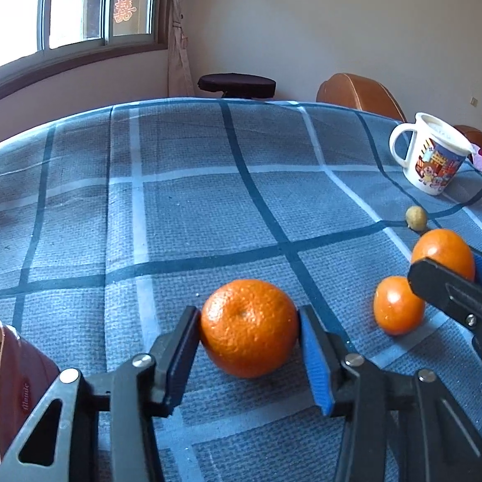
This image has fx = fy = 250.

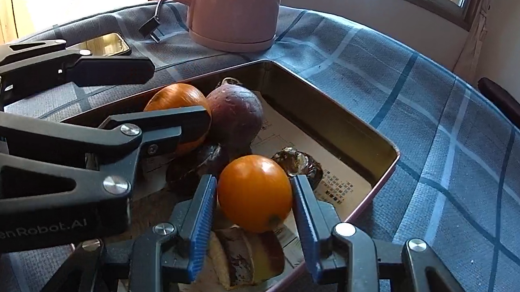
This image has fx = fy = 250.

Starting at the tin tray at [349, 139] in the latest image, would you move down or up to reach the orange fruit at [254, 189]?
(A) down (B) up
(A)
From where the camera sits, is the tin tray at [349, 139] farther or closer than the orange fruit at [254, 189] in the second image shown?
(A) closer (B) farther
(B)
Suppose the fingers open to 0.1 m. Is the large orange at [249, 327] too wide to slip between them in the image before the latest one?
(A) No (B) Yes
(A)
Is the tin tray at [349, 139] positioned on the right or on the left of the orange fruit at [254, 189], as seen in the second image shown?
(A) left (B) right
(B)
